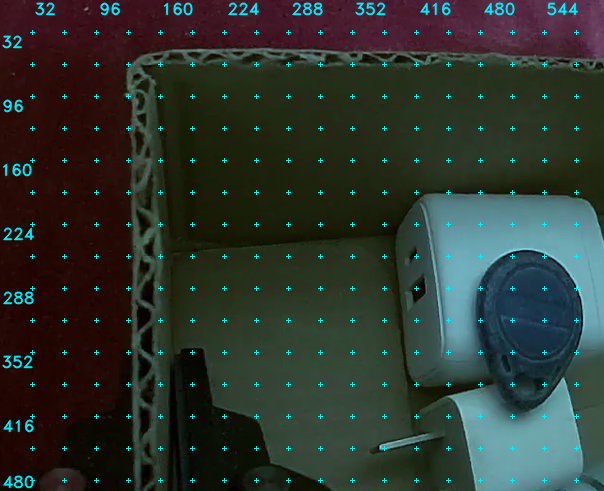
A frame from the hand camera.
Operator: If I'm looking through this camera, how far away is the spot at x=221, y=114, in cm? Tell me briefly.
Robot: 9.9 cm.
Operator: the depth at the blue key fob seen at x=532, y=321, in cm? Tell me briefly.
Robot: 11.7 cm from the camera.
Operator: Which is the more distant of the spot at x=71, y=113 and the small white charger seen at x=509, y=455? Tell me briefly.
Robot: I'd go with the spot at x=71, y=113.
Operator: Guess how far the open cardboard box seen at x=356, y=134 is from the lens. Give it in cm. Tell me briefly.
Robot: 11.1 cm or so.
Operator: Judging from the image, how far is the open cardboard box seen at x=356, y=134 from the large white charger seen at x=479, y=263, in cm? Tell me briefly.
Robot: Looks like 4.1 cm.
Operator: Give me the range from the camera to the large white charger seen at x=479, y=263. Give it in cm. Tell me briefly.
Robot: It's 12.5 cm away.
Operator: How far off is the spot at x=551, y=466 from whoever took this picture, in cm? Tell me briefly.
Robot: 11.2 cm or so.
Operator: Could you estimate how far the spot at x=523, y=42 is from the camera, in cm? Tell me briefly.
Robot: I'd estimate 19.8 cm.
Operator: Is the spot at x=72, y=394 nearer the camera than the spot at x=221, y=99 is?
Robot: No.
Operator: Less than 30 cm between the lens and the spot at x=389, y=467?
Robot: Yes.
